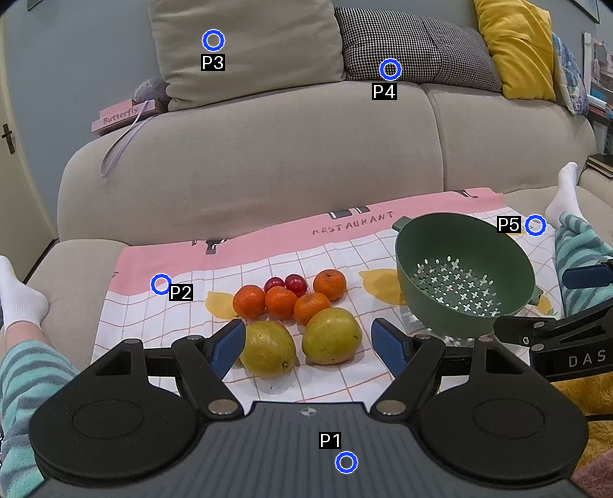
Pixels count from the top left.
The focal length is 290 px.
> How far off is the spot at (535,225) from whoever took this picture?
Its depth is about 472 mm.
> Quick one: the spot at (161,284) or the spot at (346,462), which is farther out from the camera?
Farther: the spot at (161,284)
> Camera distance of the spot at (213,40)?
It's roughly 464 mm from the lens.
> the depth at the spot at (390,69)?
Estimated at 570 mm.
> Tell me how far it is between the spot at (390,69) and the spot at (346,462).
Somewhere around 747 mm.
